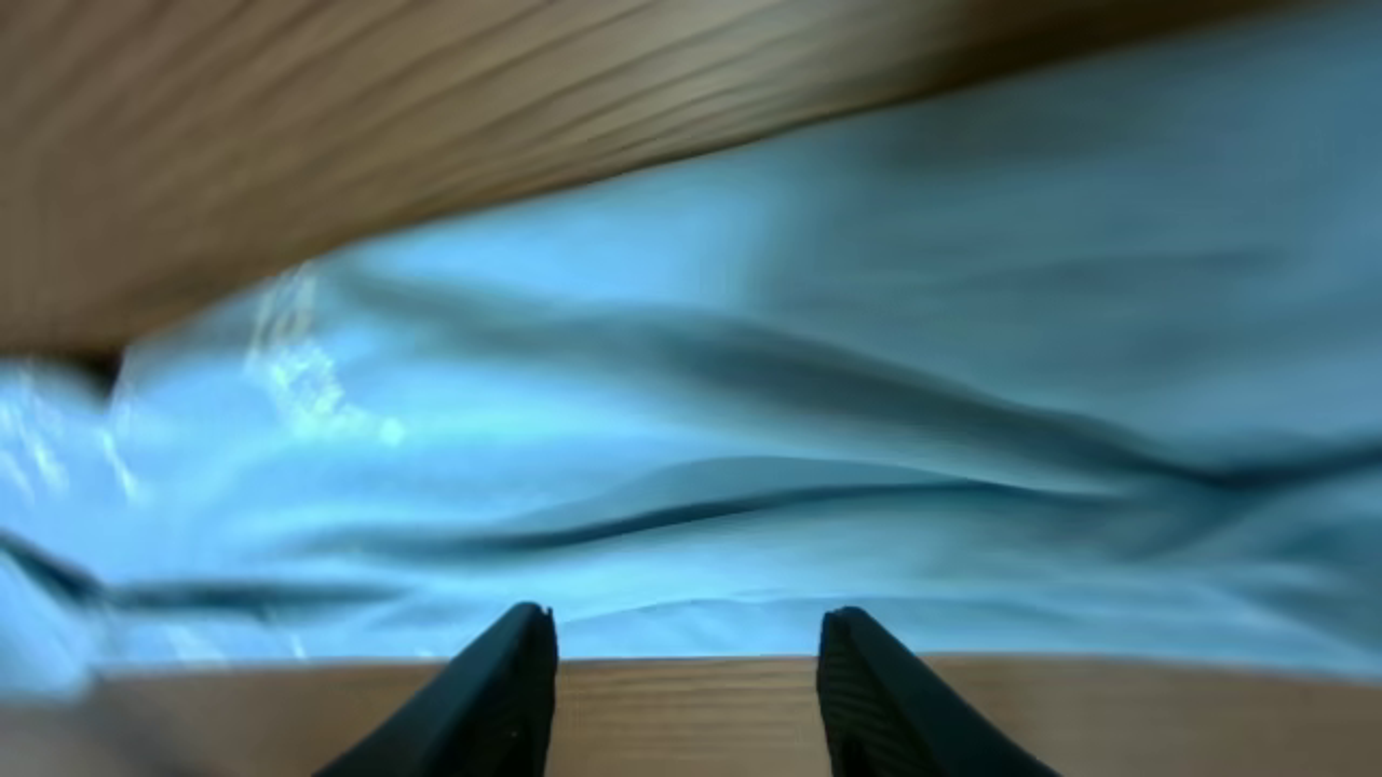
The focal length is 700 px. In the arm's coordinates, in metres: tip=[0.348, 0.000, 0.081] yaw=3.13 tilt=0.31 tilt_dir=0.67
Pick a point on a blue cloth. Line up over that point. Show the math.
Blue cloth: pixel (923, 363)
Spot straight below the gripper: (777, 320)
Offset right in the picture ≈ 0.034 m
Offset up in the picture ≈ -0.007 m
Picture right, in the arm's axes = (cos(yaw), sin(yaw)) = (cos(3.13), sin(3.13)) = (-1.000, 0.012)
Picture up, in the arm's axes = (-sin(yaw), cos(yaw)) = (-0.012, -1.000)
Move = offset right · picture right + offset up · picture up = 0.034 · (-1.000, 0.012) + (-0.007) · (-0.012, -1.000) = (-0.034, 0.007) m
New position = tip + move = (0.348, 0.000) + (-0.034, 0.007) = (0.314, 0.007) m
Distance to move = √((-0.034)² + 0.007²) = 0.035 m
Lined up already (within 0.02 m)? 0.035 ≥ 0.02, so no
